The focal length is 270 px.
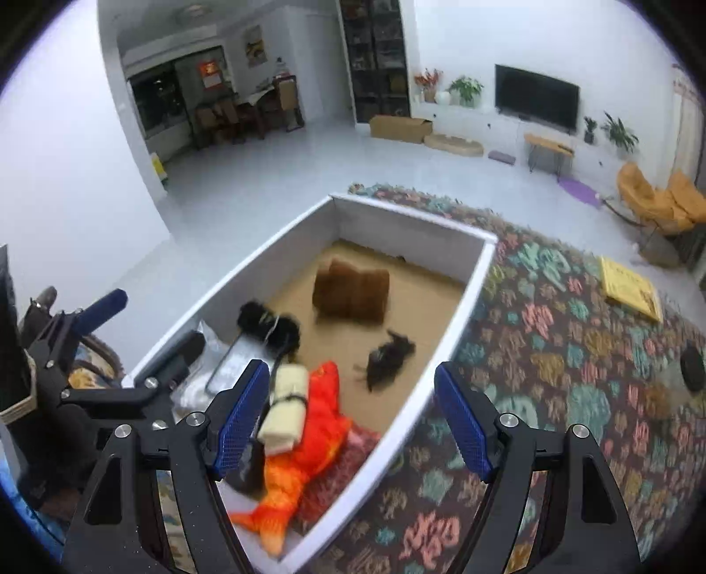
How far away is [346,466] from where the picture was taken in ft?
0.82

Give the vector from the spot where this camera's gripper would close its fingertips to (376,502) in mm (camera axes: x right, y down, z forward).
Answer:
(26, 171, 80)

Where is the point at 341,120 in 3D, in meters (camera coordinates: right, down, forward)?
(-0.109, -2.427, 3.317)

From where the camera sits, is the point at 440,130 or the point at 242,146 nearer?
the point at 440,130

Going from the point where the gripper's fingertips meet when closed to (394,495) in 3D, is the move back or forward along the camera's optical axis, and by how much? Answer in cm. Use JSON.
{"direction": "forward", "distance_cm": 8.3}

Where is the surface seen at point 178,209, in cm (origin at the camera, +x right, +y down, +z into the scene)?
(-165.7, -79.8, 218.2)

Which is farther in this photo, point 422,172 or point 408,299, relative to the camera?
point 422,172

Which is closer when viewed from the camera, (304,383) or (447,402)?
(447,402)

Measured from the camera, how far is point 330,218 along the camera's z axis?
482 mm

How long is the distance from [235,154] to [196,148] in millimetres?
1744

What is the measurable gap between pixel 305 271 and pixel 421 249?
0.20m

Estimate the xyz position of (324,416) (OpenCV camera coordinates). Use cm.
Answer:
(-2.7, 13.2, 26.9)

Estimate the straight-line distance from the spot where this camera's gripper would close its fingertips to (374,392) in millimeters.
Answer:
216

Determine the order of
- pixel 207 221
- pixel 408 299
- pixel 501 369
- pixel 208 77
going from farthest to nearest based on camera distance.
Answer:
pixel 208 77 > pixel 207 221 > pixel 408 299 > pixel 501 369

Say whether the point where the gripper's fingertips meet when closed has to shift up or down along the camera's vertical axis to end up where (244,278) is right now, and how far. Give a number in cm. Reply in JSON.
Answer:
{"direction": "up", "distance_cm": 5.6}

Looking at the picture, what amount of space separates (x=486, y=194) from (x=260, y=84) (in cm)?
399.9

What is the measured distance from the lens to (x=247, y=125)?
3376mm

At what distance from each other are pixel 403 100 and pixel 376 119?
0.43 metres

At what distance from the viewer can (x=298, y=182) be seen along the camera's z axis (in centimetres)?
208.9

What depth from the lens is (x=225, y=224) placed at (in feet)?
5.89

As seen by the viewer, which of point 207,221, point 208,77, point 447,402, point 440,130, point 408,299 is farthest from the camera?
point 208,77

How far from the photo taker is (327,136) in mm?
2891

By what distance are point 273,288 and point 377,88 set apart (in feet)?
10.44

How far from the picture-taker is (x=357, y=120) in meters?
2.97

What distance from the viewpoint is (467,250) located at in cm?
35.8

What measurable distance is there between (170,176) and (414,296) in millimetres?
4157

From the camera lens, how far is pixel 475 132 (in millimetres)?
2176
